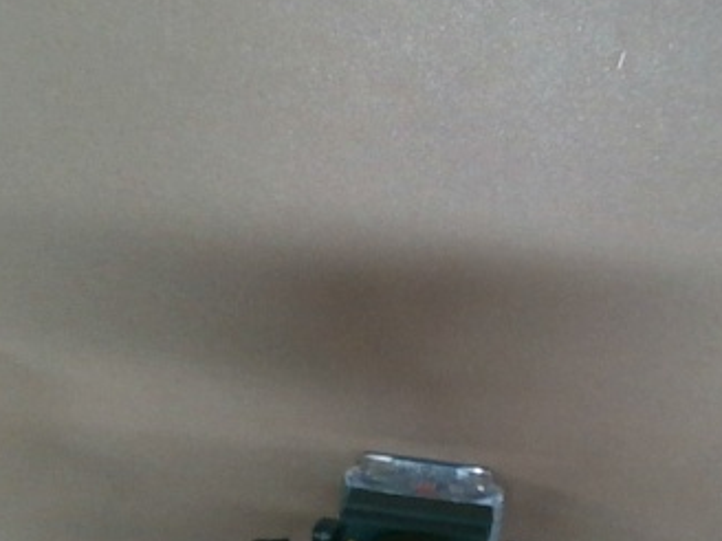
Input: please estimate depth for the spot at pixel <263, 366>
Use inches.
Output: 8.4
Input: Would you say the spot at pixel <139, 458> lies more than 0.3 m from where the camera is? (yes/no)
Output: no
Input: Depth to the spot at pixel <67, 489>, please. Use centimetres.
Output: 22.3
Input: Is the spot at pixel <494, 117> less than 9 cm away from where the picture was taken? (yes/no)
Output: no
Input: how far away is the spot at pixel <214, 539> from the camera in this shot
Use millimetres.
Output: 220
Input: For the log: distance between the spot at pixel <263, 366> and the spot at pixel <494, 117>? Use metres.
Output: 0.082
